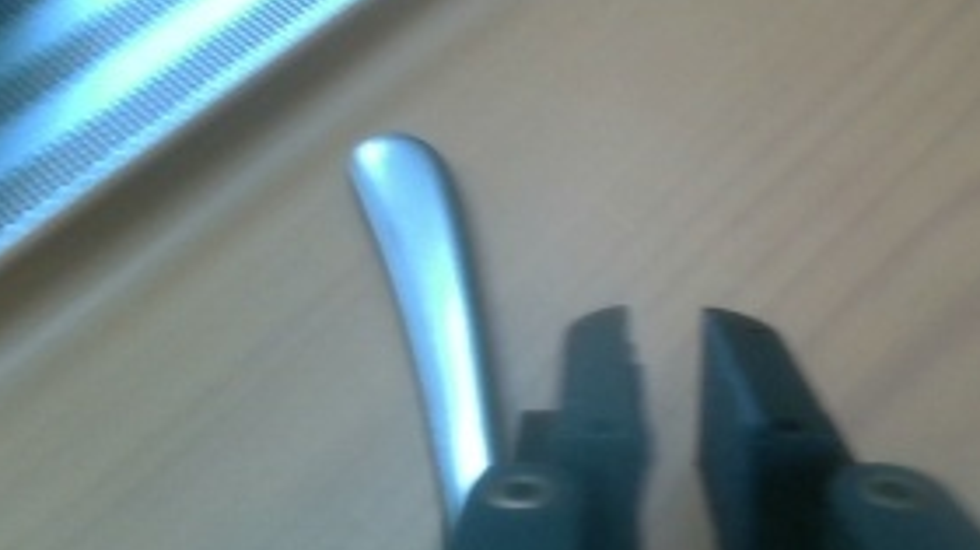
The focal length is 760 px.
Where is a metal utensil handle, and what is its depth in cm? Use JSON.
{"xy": [418, 239], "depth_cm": 14.1}
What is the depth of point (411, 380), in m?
0.132
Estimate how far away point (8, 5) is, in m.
0.161
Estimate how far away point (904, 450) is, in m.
0.132
